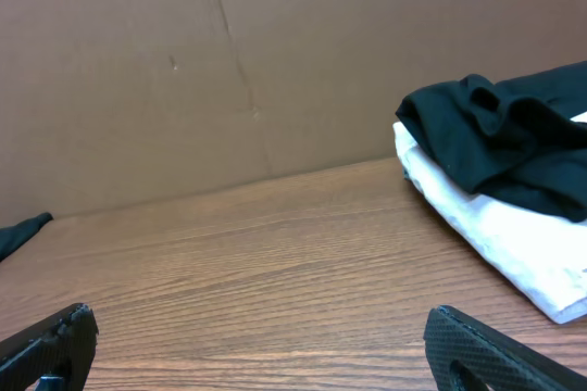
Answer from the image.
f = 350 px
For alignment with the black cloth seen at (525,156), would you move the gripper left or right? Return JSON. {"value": "right"}
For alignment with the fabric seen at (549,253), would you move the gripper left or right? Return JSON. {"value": "right"}
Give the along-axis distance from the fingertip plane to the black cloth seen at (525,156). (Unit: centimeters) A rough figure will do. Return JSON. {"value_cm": 21}
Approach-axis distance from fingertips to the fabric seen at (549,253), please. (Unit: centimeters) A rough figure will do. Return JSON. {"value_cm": 15}
